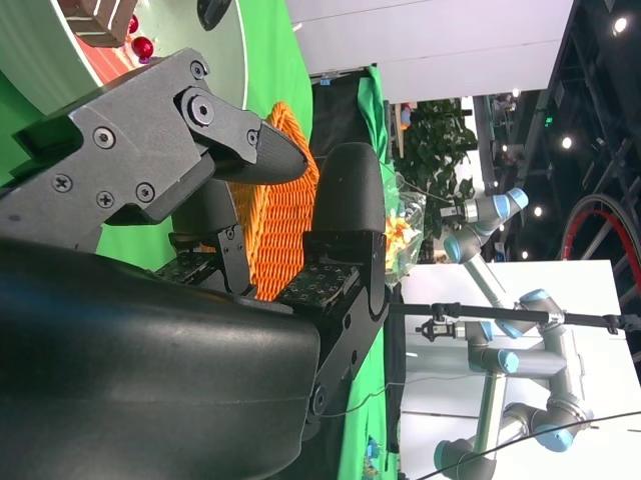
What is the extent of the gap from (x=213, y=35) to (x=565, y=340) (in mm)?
1688

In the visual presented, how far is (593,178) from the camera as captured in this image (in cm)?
492.6

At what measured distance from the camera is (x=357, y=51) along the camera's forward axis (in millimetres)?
2562

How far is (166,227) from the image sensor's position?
1.178ft

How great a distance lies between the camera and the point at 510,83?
8.701 ft

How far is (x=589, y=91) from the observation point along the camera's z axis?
14.897ft

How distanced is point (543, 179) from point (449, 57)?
3.48m

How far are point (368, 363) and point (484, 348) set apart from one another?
2.221ft

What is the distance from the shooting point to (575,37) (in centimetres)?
443.9

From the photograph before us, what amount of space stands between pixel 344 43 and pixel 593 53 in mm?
3551

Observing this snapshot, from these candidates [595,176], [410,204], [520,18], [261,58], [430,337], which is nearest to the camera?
[261,58]

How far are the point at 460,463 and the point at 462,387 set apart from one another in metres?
0.50

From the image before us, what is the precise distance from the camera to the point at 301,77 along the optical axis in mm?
774

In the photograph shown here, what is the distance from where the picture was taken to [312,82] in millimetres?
1286

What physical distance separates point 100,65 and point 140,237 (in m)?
0.13

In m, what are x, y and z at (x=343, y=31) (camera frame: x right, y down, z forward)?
(0.114, -1.312, 2.441)

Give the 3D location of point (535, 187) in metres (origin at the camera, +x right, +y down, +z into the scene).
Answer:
(2.859, -0.702, 5.257)

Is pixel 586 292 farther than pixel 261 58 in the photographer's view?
Yes

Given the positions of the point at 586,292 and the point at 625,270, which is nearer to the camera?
the point at 586,292

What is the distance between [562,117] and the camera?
16.753 ft

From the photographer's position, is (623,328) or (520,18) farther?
(520,18)

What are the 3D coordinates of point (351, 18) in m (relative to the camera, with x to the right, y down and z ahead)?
(0.159, -1.348, 2.358)

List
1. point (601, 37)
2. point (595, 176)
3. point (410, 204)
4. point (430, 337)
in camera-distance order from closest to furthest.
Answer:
point (410, 204) < point (430, 337) < point (601, 37) < point (595, 176)
